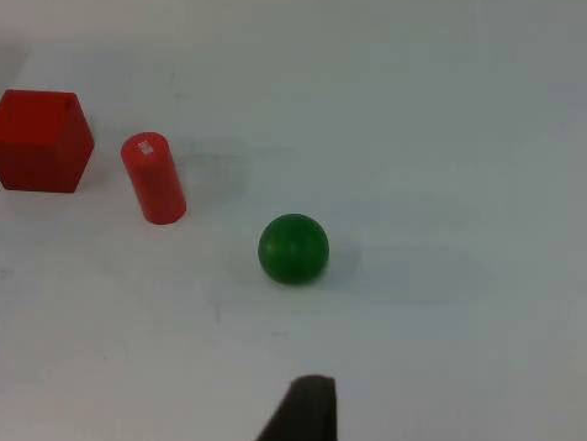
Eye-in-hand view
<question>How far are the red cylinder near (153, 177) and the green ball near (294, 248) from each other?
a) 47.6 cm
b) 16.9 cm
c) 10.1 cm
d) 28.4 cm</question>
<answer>c</answer>
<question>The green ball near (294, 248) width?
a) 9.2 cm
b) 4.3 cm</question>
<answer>b</answer>
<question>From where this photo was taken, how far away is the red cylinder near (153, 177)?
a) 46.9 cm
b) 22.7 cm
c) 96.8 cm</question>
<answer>a</answer>
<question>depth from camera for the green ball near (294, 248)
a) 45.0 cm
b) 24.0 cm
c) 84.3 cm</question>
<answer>a</answer>
